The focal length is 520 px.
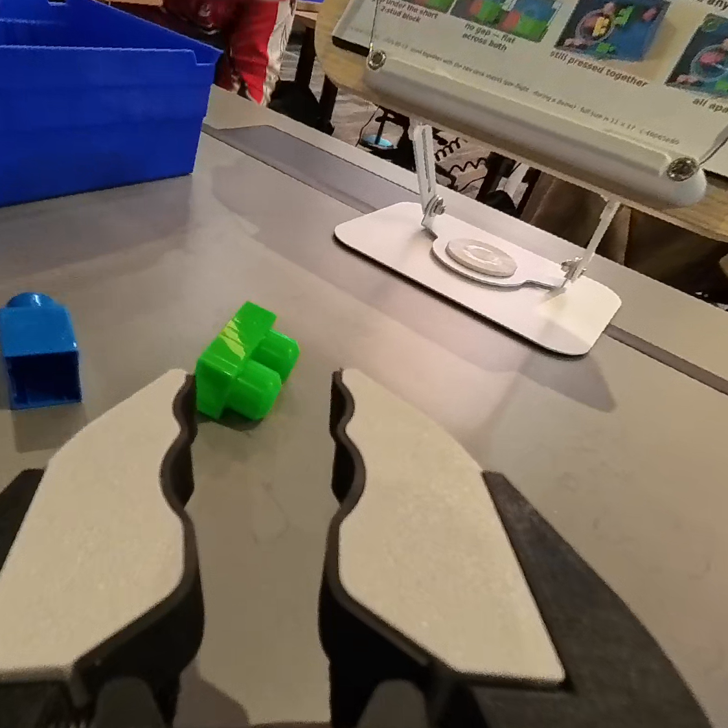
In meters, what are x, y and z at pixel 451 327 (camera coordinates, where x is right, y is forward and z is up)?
(0.056, 0.400, 0.023)

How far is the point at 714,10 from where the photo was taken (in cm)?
33.5

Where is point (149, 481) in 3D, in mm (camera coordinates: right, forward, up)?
(-37, 82, -20)

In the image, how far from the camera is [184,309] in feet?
1.04

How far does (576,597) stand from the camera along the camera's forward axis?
0.07m

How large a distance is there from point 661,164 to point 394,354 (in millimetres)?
165

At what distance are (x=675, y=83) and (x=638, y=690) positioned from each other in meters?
0.35

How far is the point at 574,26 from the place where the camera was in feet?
1.16

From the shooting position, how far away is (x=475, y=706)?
2.33 inches

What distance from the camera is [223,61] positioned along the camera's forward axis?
1259 millimetres

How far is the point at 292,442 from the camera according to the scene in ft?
0.83

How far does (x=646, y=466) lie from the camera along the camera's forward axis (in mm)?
330

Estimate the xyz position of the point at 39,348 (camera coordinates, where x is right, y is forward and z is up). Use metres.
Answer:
(-0.141, 0.205, 0.006)

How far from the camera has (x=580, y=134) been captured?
1.078 ft
